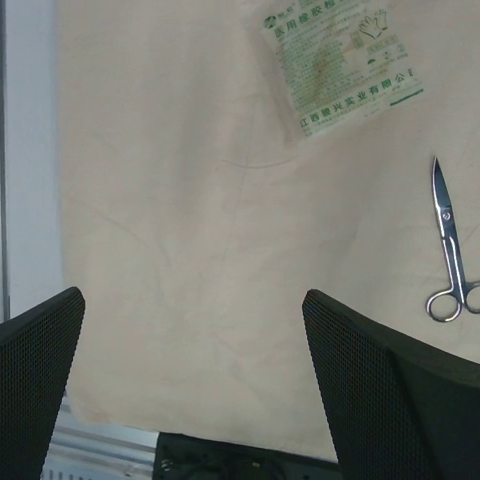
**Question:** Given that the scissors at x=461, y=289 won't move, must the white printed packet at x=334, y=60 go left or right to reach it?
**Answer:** Right

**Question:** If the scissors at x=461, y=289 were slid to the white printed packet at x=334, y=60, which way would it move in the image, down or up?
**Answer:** Up

